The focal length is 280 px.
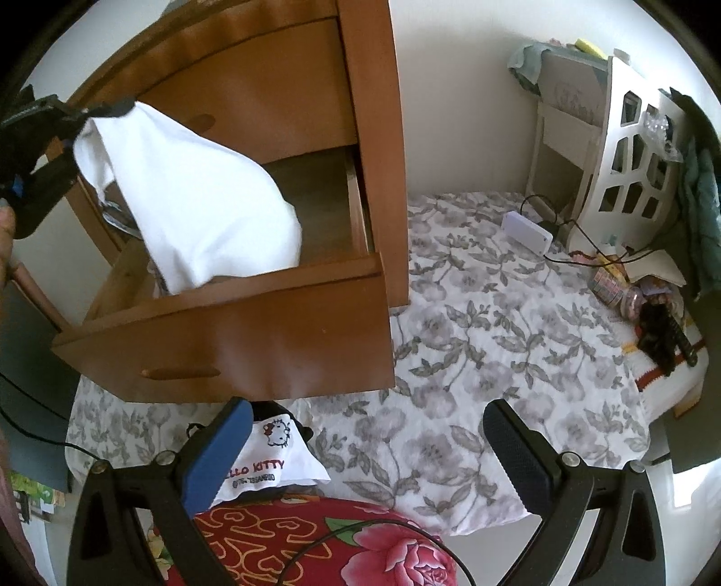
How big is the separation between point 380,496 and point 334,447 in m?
0.09

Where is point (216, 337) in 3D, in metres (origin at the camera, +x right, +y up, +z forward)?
(-0.099, -0.013, 0.165)

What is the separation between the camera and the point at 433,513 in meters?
0.27

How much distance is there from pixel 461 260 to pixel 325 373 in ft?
1.28

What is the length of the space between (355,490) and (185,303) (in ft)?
0.95

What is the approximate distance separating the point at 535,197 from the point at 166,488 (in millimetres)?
843

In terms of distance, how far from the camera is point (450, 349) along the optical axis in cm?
39.9

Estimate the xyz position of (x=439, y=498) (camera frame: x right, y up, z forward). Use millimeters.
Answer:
(91, -222, 277)

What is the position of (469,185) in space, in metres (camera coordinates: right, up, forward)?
(0.283, 0.356, 0.652)

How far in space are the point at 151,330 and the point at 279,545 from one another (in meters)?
0.20

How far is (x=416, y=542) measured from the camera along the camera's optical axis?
185 mm

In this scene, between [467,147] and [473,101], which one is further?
[467,147]

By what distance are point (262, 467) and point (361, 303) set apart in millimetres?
204

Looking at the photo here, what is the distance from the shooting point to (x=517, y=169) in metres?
0.60

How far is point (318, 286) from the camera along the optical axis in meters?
0.14

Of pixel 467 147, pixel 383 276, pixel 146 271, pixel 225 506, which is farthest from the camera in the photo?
pixel 467 147

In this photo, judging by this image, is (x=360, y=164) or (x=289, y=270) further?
(x=360, y=164)

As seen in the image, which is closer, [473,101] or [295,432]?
[295,432]

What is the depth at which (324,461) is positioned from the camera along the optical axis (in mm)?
325

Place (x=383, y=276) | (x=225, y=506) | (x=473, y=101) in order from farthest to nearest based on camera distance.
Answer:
(x=473, y=101) → (x=225, y=506) → (x=383, y=276)

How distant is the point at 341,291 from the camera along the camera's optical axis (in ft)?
0.47

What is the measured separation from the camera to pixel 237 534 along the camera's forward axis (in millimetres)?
168

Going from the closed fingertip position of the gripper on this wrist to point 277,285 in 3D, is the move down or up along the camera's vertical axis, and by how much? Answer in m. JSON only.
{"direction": "up", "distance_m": 0.053}

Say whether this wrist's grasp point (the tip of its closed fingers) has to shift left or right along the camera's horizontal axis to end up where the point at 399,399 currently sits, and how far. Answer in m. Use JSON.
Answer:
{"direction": "right", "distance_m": 0.047}

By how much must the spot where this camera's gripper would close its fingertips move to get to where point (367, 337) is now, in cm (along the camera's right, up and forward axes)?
(0.0, 2.3, 4.9)

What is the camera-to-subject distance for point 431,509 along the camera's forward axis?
0.27m

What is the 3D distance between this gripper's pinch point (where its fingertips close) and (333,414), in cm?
25.7
